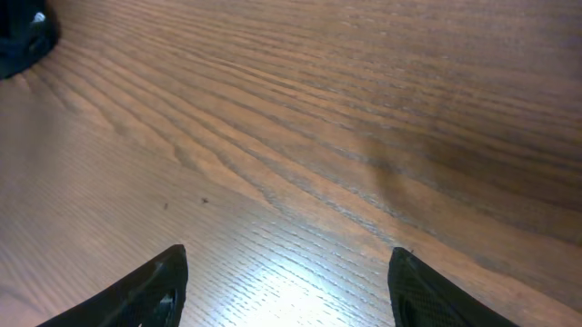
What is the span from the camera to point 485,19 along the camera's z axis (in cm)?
17.4

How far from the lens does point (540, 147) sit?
154 millimetres

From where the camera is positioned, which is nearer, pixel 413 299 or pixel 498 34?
pixel 413 299

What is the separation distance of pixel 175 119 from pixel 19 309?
24.7 cm

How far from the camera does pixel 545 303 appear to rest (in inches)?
5.63

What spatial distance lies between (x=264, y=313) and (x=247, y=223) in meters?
0.060

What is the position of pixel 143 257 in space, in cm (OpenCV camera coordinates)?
(-11.9, 7.8, 24.0)

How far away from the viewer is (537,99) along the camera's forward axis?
0.517 ft

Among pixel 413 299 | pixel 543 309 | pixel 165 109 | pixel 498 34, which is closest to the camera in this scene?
pixel 413 299

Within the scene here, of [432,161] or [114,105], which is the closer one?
[432,161]

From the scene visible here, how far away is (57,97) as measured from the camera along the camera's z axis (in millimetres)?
320

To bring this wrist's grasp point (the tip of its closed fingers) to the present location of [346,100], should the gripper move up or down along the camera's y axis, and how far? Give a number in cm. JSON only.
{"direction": "up", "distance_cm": 7.6}

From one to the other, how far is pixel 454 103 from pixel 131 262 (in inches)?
10.51

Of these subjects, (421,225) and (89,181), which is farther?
(89,181)

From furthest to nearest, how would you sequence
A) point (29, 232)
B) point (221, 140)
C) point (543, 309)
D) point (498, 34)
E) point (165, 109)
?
1. point (29, 232)
2. point (165, 109)
3. point (221, 140)
4. point (498, 34)
5. point (543, 309)

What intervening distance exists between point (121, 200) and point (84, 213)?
0.161 feet

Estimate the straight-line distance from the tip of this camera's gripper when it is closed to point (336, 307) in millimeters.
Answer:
104

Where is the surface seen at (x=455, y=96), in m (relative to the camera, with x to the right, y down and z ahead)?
(0.098, -0.039, 0.173)

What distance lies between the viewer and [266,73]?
22.5 centimetres

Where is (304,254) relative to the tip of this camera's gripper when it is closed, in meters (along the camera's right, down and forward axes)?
(0.011, 0.025, 0.097)

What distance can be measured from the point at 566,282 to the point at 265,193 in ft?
0.552

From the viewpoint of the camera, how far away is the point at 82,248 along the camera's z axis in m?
0.268

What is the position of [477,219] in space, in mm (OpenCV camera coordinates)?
(103, 31, 159)

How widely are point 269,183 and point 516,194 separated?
0.144 meters

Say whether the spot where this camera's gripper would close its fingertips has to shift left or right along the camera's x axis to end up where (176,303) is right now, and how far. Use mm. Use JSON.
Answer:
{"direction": "left", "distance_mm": 33}

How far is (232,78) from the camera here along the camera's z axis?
0.236 metres

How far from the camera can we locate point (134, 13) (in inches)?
11.63
